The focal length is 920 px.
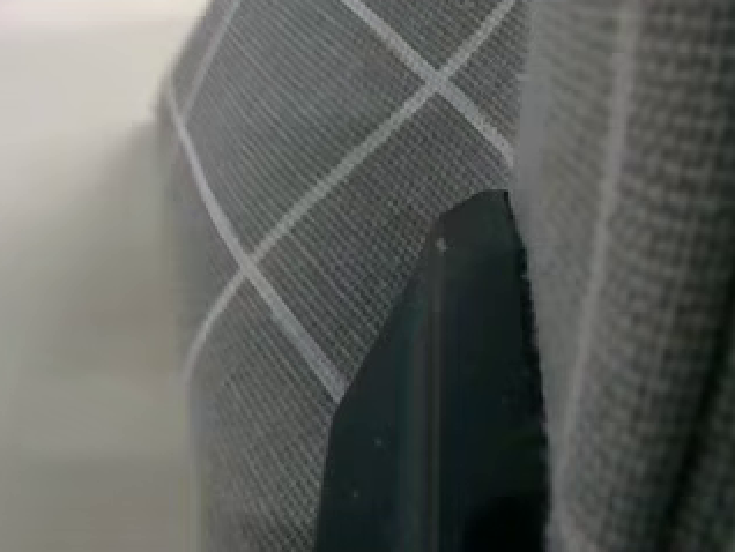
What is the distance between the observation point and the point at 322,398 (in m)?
0.099

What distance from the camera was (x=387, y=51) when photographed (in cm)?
11.2

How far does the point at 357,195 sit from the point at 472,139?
16mm

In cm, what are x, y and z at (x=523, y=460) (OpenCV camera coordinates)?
(1.0, 1.2, 6.0)

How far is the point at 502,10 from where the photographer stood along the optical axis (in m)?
0.102

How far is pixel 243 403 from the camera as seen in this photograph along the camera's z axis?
0.354 feet

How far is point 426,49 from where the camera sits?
10.8 centimetres

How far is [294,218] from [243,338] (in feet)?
0.052

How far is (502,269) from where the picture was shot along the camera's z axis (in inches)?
2.71

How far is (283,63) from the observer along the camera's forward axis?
0.418 feet

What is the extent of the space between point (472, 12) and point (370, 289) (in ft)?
0.114

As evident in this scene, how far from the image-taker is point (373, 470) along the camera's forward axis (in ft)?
0.206

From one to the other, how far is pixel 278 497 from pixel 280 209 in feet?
0.124

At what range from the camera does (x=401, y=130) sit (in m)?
0.107

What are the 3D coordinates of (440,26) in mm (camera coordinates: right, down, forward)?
(9, -30, 108)

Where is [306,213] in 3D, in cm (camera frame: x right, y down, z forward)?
(-0.7, -0.8, 11.3)
